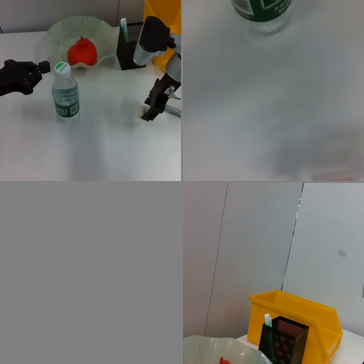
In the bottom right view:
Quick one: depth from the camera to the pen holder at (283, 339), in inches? 16.3in
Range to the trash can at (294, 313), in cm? 49.9cm
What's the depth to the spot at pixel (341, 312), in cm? 83.2cm
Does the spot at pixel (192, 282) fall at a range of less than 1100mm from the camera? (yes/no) yes
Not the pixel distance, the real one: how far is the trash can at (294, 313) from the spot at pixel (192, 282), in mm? 228mm
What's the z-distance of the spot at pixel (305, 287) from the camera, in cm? 88.0cm
